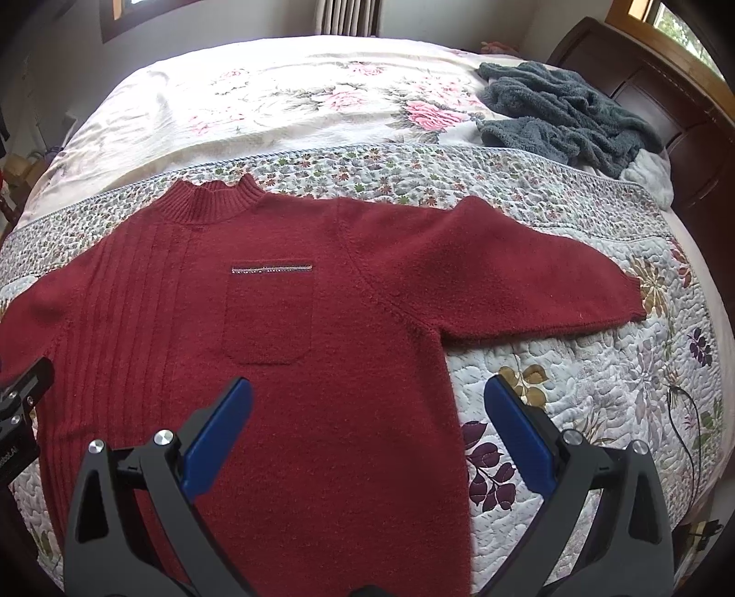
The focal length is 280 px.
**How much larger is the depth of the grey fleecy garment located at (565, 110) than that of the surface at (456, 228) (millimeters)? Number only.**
186

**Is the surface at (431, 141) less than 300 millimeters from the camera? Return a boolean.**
false

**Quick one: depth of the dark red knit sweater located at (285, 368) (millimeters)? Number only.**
228

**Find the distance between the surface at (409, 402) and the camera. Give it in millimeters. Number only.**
220

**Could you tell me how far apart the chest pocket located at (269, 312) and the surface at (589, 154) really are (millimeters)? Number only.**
714

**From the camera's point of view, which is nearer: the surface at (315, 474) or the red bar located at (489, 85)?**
can't see any red bar

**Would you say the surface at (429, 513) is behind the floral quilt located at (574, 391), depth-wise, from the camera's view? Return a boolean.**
false

